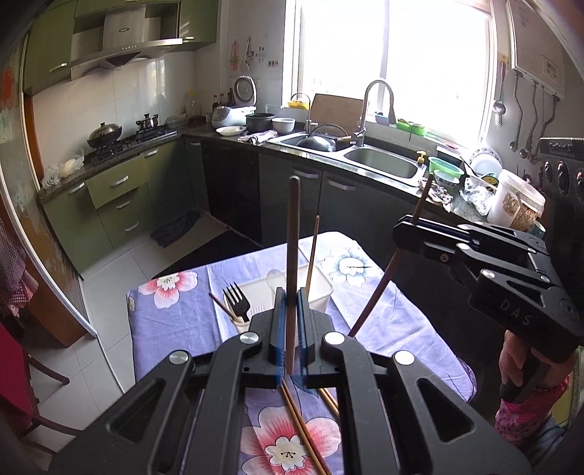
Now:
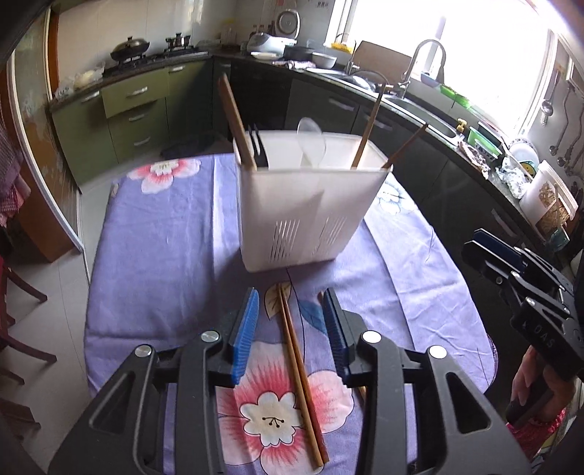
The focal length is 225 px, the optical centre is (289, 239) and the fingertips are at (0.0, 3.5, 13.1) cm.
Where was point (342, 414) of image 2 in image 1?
[335, 443]
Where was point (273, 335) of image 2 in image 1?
[278, 402]
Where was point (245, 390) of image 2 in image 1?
[265, 438]
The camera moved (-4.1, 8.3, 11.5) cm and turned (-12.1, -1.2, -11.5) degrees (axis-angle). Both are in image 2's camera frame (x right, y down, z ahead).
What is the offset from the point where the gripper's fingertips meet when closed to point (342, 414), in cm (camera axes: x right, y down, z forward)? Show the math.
In image 1: (335, 443)
Lens distortion: too large to triangulate
Depth by eye ≈ 18.6 cm
Right of the camera ≈ 5.8 cm
Down from the camera ≈ 19.1 cm
Offset = (right, down, depth) - fingertips = (5.8, 19.1, 18.6) - (0.0, 3.5, 13.1) = (5.8, 15.6, 5.5) cm
Between the fingers? no
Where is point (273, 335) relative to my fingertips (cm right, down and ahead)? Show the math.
In image 1: (278, 402)
Lens distortion: too large to triangulate
Depth by eye ≈ 23.4 cm
Right of the camera ≈ -1.8 cm
Down from the camera ≈ 10.7 cm
Offset = (right, down, depth) - fingertips = (-1.8, 10.7, 23.4) - (0.0, 3.5, 13.1) = (-1.8, 7.2, 10.3) cm
Between the fingers? no
